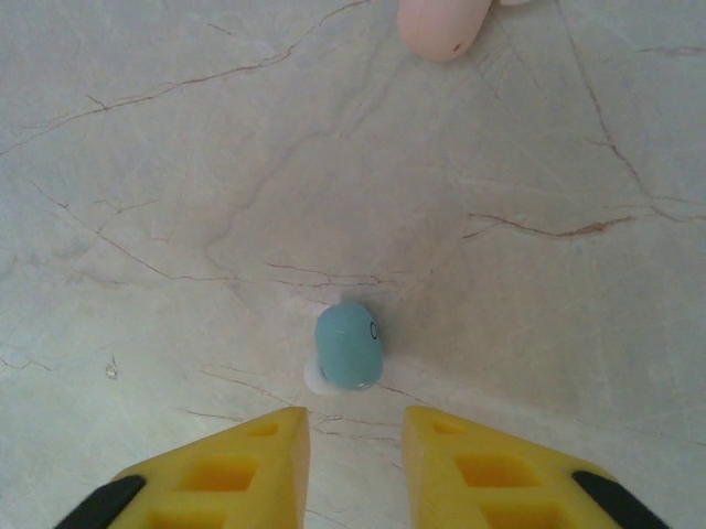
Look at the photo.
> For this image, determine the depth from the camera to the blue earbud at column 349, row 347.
0.100m
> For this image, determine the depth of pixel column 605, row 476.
0.061m
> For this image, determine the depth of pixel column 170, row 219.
0.123m
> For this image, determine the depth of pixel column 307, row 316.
0.116m
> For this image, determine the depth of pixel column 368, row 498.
0.128m
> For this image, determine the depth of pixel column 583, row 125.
0.078m
